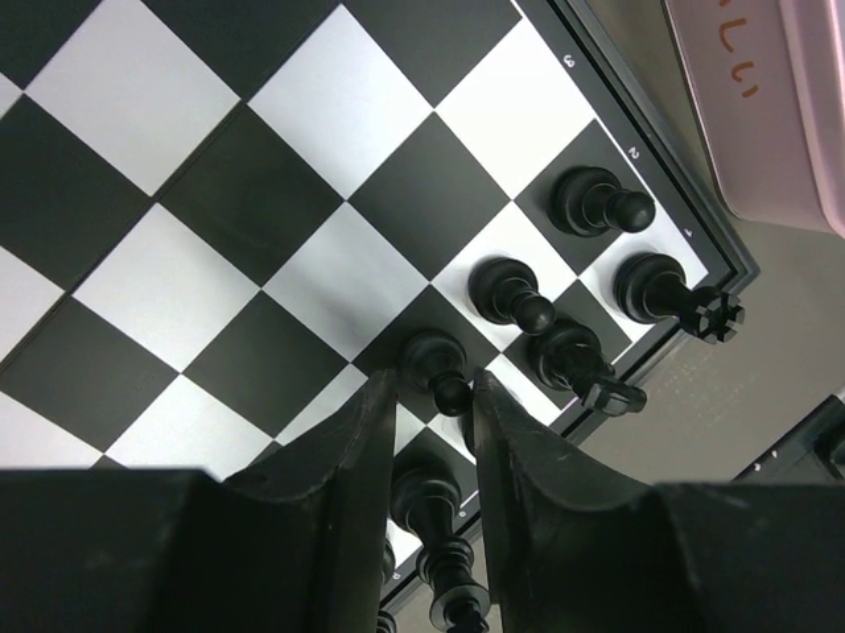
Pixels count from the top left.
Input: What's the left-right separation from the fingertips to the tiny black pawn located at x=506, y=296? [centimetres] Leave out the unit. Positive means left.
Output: -2.1
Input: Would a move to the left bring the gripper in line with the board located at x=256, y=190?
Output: Yes.
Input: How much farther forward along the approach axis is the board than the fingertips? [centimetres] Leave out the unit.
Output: 3.5
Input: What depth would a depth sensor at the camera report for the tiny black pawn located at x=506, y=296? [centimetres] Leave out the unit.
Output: 15.2
